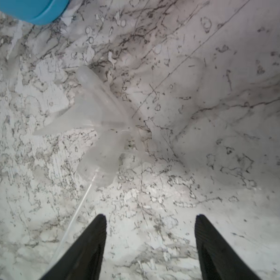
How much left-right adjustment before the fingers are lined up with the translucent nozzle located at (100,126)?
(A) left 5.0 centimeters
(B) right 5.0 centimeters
A
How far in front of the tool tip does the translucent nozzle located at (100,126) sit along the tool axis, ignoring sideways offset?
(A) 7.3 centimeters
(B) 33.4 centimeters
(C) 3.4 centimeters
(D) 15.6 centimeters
A
